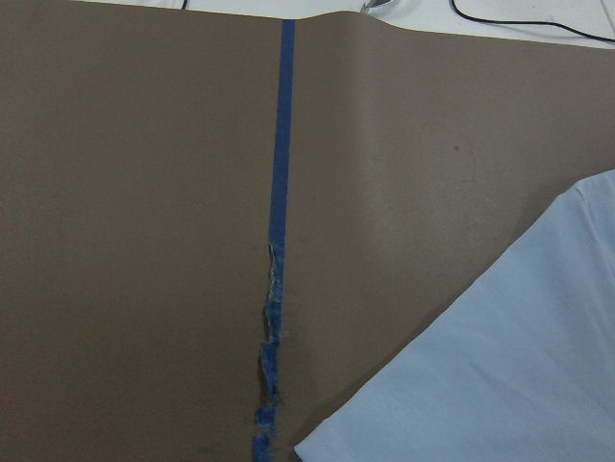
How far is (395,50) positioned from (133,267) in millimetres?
250

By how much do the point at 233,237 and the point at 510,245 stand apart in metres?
0.17

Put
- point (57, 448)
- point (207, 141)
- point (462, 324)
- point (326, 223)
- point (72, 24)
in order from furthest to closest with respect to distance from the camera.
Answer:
point (72, 24) > point (207, 141) > point (326, 223) > point (462, 324) > point (57, 448)

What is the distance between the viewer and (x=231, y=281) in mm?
251

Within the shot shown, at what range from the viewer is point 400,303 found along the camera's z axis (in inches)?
10.00

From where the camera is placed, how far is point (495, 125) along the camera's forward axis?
1.054 feet

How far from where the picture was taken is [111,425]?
213 mm

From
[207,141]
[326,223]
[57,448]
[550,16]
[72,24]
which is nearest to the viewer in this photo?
[57,448]

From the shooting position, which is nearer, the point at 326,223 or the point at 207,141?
the point at 326,223

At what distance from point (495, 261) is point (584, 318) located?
59 mm

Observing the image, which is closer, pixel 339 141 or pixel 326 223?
pixel 326 223

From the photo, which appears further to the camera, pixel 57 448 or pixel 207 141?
pixel 207 141

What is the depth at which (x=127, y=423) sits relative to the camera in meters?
0.21

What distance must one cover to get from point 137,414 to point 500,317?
0.656 ft

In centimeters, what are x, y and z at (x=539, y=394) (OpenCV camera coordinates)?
(12.4, 8.6, 23.8)

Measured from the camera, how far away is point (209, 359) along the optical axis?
231 millimetres

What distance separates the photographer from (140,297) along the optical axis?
0.794 ft

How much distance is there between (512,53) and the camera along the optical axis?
35.8 cm

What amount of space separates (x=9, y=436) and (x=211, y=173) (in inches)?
6.74

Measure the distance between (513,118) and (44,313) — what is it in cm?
32.8

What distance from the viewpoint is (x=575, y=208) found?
289 millimetres

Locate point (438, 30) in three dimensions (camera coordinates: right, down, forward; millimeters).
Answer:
(152, -237, 521)

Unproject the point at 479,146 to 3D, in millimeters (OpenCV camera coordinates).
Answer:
(119, -60, 311)
